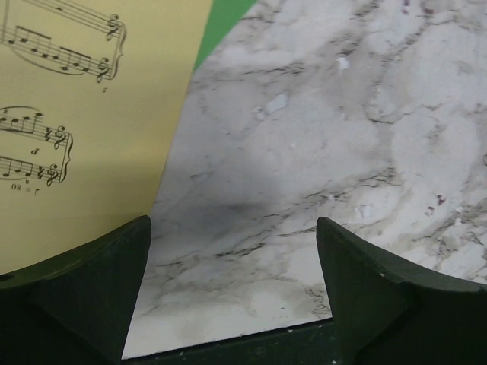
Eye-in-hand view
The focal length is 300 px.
**Question:** What's the approach distance from the fingertips to the yellow sheet @ (95, 71)? Report lengths in centimeters.
**Answer:** The along-axis distance from the fingertips to the yellow sheet @ (95, 71) works out to 3.4 centimeters.

**Question:** how far is the yellow sheet @ (95, 71) off the gripper centerline, left or right? Report lengths in centimeters.
**Answer:** The off-center distance of the yellow sheet @ (95, 71) from the gripper centerline is 5.6 centimeters to the left.

